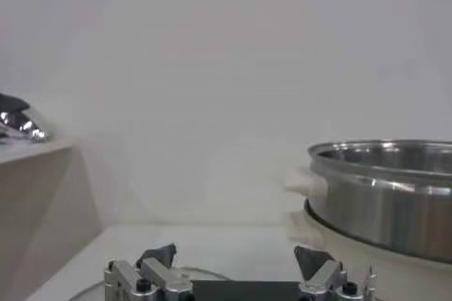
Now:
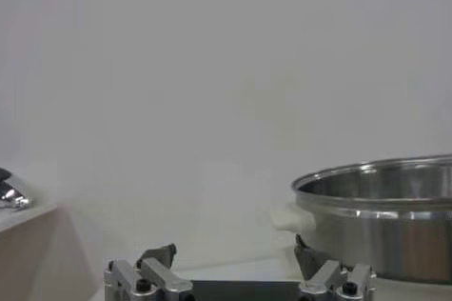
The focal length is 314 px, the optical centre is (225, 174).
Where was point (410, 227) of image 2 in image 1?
[426, 200]
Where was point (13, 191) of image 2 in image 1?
[31, 124]
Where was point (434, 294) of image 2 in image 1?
[437, 273]
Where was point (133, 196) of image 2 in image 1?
[147, 145]
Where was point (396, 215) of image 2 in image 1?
[413, 188]
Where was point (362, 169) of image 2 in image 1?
[384, 146]
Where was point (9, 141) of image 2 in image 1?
[30, 73]
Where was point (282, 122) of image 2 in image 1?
[307, 88]
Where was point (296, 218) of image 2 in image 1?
[308, 181]
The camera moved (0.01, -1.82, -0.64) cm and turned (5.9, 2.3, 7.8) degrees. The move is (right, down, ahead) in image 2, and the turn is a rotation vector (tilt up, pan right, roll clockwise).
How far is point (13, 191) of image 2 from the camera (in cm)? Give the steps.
Match in image 1: (31, 124)
Lens distortion: small
Corrected for the turn = (31, 124) rotated by (-5.9, -2.3, -7.8) degrees = (12, 184)
Shift in y = 184 − 191 = -7 px, too small to triangulate
Depth by eye ≈ 66.6 cm
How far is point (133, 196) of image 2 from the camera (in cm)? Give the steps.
Match in image 1: (147, 145)
Lens distortion: small
Corrected for the turn = (147, 145) rotated by (-5.9, -2.3, -7.8) degrees = (133, 189)
Shift in y = 189 − 196 = -7 px, too small to triangulate
Depth by eye ≈ 72.2 cm
